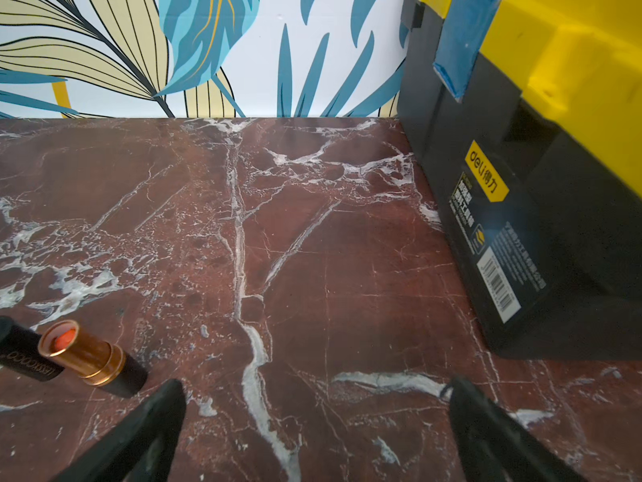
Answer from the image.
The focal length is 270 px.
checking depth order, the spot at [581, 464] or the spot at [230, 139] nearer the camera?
the spot at [581, 464]
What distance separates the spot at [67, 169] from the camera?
11.9 inches
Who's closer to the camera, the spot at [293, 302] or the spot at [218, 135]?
the spot at [293, 302]
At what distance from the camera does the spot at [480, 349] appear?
7.5 inches
